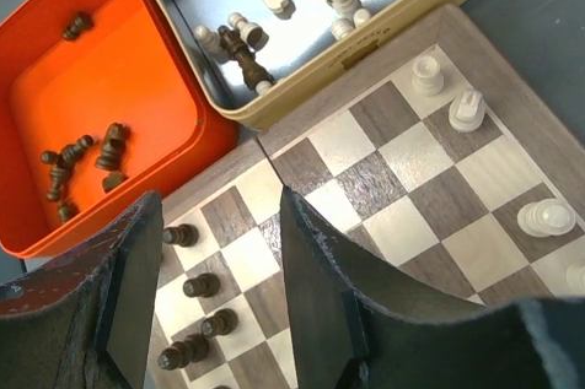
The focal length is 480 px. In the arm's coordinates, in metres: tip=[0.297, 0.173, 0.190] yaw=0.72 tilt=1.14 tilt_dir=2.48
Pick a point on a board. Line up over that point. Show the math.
Board: at (428, 195)
Spot straight below the gripper: (329, 228)
Error right in the image ≈ 0.061 m
Error up in the image ≈ 0.016 m
Image right, in the arm's axes = (cos(yaw), sin(yaw)) = (cos(0.72), sin(0.72)) = (0.752, 0.659)
Image up, in the arm's axes = (-sin(yaw), cos(yaw)) = (-0.659, 0.752)
Move = error right · image right + error up · image up = 0.061 · (0.752, 0.659) + 0.016 · (-0.659, 0.752) = (0.035, 0.052) m
New position = tip + move = (0.297, 0.173) + (0.035, 0.052) = (0.332, 0.225) m
Length of the move = √(0.035² + 0.052²) = 0.063 m
Lined up before the move (within 0.02 m)? 0.063 ≥ 0.02, so no
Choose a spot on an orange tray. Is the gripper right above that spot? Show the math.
Orange tray: at (35, 91)
Spot straight below the gripper: (329, 228)
Error right in the image ≈ -0.263 m
Error up in the image ≈ 0.127 m
Image right, in the arm's axes = (cos(yaw), sin(yaw)) = (cos(0.72), sin(0.72)) = (0.752, 0.659)
Image up, in the arm's axes = (-sin(yaw), cos(yaw)) = (-0.659, 0.752)
Move = error right · image right + error up · image up = -0.263 · (0.752, 0.659) + 0.127 · (-0.659, 0.752) = (-0.281, -0.078) m
New position = tip + move = (0.297, 0.173) + (-0.281, -0.078) = (0.016, 0.095) m
Length of the move = √((-0.281)² + (-0.078)²) = 0.292 m
Lined up (within 0.02 m)? 0.292 ≥ 0.02, so no
